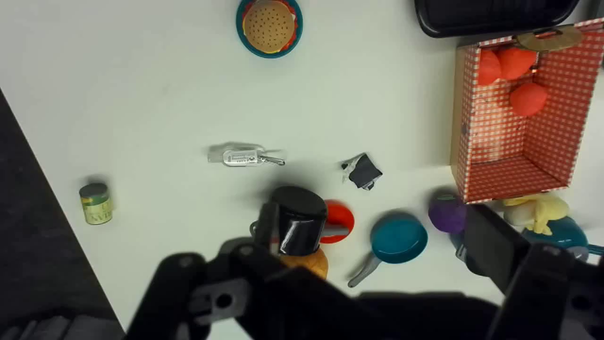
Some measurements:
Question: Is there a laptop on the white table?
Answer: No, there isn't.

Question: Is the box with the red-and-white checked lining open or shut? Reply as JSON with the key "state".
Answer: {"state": "open"}

Question: Can you tell me whether the spot at (364, 171) or the spot at pixel (166, 312) is closer to the camera?
Answer: spot at pixel (166, 312)

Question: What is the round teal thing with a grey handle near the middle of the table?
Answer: It is a small toy frying pan.

Question: How far back from the lens is the green-labelled can at (96, 203)? Give it in inches.
Answer: 23.4

Question: Estimate the real-world distance between the green-labelled can at (96, 203) and the spot at (273, 160). Give it in inches.
Answer: 12.2

Question: what depth is the spot at pixel (147, 247) at
Give it in inches.
Answer: 28.0

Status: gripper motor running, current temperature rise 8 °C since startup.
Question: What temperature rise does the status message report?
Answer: 8 °C

